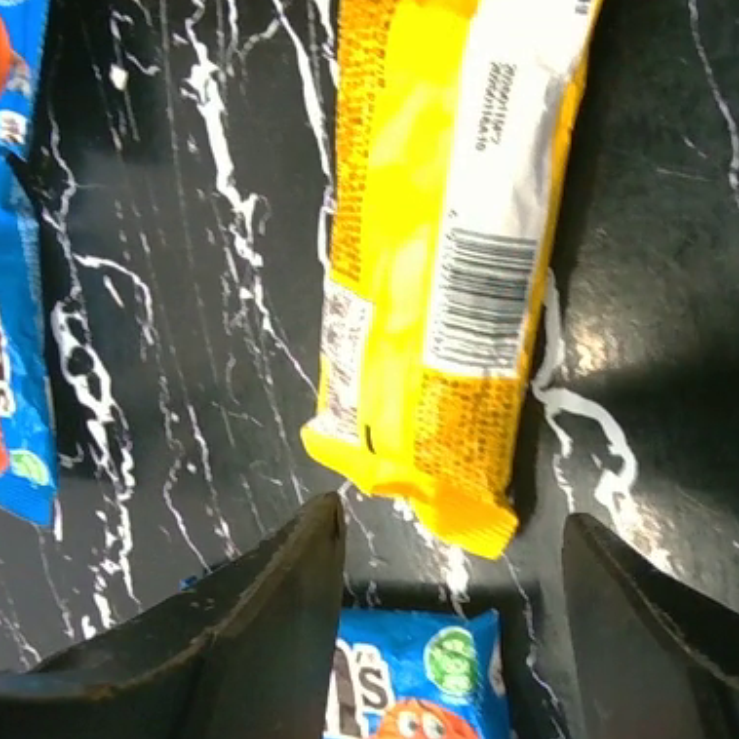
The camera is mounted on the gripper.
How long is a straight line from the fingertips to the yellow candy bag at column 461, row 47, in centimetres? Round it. 9 centimetres
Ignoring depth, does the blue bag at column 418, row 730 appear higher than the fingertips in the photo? no
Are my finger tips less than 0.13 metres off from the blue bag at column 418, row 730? yes
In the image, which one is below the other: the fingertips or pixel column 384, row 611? pixel column 384, row 611
